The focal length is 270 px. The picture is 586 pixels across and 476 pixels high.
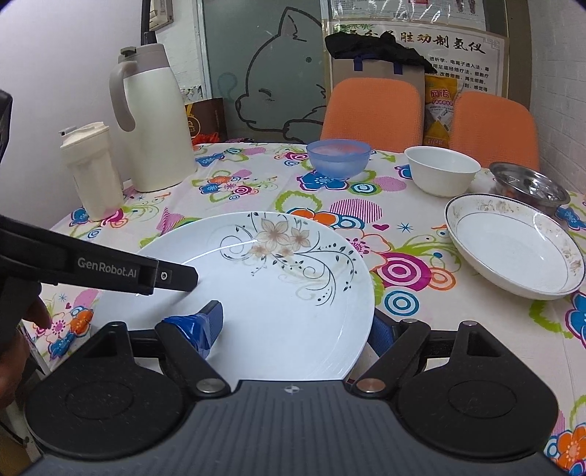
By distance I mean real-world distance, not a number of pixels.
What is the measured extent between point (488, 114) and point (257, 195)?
0.888m

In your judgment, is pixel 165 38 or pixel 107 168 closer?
pixel 107 168

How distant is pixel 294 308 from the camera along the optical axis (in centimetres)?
16.0

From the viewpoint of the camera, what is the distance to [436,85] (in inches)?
40.04

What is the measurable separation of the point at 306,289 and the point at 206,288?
0.068 meters

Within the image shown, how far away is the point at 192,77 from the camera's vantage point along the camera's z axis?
1.617 metres

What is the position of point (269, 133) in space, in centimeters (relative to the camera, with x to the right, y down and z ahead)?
(-15.7, -68.1, 166.0)

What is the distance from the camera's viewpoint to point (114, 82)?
28.5 centimetres

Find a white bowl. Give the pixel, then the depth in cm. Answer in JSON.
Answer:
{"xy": [441, 170], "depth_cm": 30.2}

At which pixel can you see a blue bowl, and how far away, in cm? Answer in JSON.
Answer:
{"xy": [339, 157], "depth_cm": 36.6}

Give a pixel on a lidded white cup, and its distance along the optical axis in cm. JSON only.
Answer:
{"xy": [92, 172], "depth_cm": 32.0}

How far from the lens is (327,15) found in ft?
3.500

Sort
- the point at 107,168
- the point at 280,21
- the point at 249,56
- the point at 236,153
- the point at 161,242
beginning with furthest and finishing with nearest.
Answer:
the point at 249,56 > the point at 280,21 > the point at 236,153 > the point at 107,168 > the point at 161,242

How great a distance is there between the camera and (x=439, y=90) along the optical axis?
101.7 centimetres

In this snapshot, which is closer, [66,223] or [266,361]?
[266,361]

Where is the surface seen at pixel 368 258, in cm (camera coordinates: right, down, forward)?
(7.0, 1.7, 24.8)

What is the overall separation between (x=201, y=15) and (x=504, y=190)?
198.2cm

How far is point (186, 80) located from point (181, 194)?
1.761 metres

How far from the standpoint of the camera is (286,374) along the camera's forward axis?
0.124m

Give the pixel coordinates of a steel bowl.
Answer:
(527, 187)

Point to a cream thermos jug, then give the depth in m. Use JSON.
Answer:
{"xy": [154, 128], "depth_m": 0.379}

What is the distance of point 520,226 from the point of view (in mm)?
251
